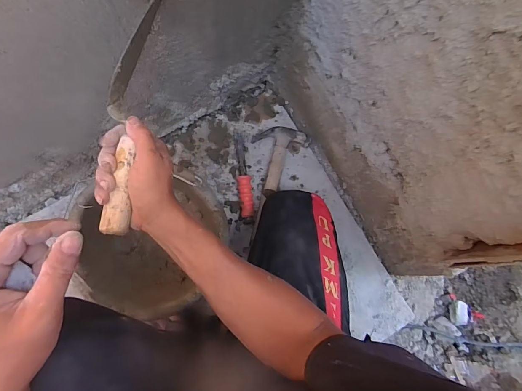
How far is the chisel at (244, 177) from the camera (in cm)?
73.5
